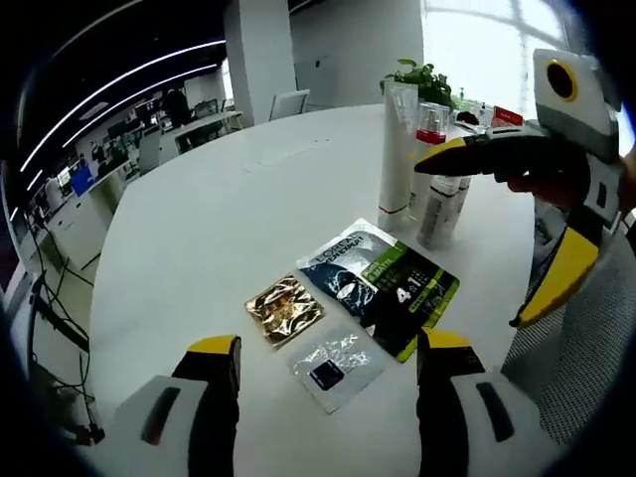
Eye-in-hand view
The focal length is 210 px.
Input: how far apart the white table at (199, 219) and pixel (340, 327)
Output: 31.6 cm
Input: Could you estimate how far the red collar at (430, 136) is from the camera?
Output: 20.7 cm
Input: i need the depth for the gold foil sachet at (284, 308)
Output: 20.4 cm
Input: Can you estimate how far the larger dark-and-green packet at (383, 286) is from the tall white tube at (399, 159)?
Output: 13.9 cm
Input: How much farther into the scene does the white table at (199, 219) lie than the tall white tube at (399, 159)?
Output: 13.3 cm
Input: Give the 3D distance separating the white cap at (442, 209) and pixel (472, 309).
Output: 11.8 cm
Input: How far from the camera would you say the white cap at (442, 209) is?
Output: 20.3 cm
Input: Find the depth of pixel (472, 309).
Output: 17.7 cm
